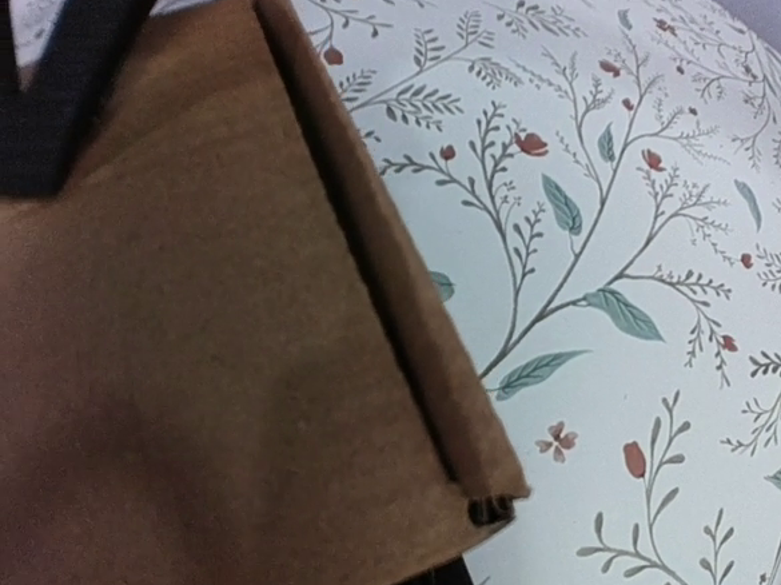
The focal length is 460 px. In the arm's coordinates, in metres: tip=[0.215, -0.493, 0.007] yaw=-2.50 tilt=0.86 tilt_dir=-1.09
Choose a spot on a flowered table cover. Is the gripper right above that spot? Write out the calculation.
Flowered table cover: pixel (601, 164)
Spot straight below the gripper: (421, 537)
Gap right in the picture ≈ 0.066 m
Gap up in the picture ≈ 0.120 m
Picture right, in the arm's axes = (cos(yaw), sin(yaw)) = (cos(-2.50), sin(-2.50)) = (-0.801, -0.598)
Picture up, in the arm's axes = (-sin(yaw), cos(yaw)) = (0.598, -0.801)
Move = gap right × picture right + gap up × picture up = 0.066 × (-0.801, -0.598) + 0.120 × (0.598, -0.801) = (0.019, -0.136) m
Goal = tip + move = (0.215, -0.493) + (0.019, -0.136) = (0.234, -0.629) m
Length of the move = √(0.019² + (-0.136)²) = 0.137 m
Lined up (within 0.02 m)? 0.137 ≥ 0.02, so no
